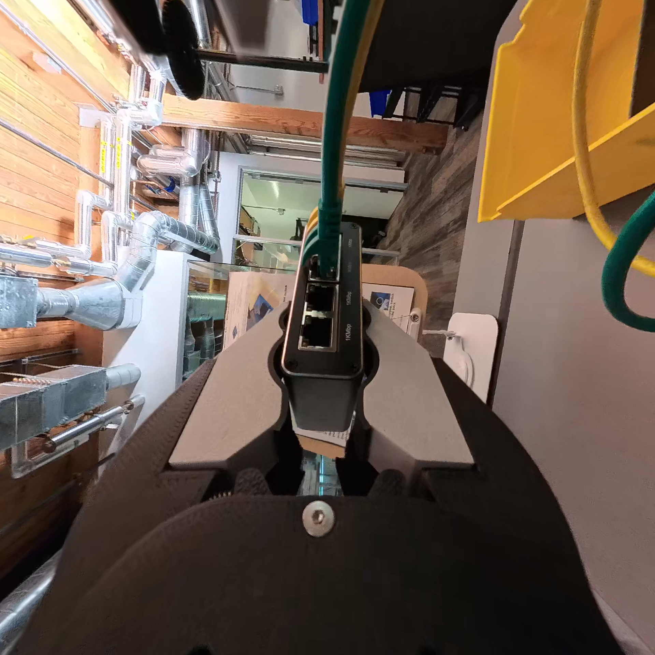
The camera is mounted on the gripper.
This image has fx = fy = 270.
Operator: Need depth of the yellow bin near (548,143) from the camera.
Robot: about 32 centimetres
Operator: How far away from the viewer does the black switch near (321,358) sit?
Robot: about 9 centimetres
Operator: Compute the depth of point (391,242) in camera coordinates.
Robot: about 462 centimetres
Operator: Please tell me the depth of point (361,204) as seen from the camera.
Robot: about 456 centimetres
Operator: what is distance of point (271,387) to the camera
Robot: about 8 centimetres
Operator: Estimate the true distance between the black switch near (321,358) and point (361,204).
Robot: about 494 centimetres
